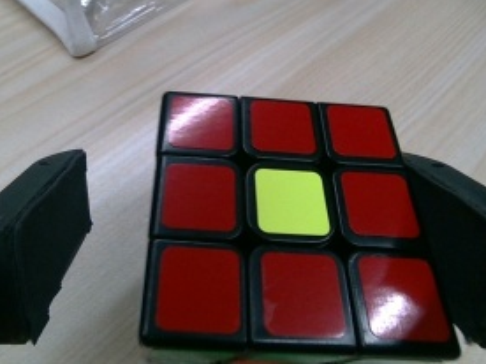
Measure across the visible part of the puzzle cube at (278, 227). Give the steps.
Physical span: about 5.0 cm
Edge pixels: (152, 227), (421, 227)
Apparent span = 421 - 152 = 269 px
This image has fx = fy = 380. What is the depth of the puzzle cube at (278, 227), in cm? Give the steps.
Depth = focal length * physical span / apparent span = 380 * 5.0 / 269 = 7.1 cm
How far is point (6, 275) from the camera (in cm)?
6.4
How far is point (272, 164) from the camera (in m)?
0.083
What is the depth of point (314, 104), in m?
0.091
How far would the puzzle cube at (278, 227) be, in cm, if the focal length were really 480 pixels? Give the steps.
Depth = focal length * physical span / apparent span = 480 * 5.0 / 269 = 8.9 cm
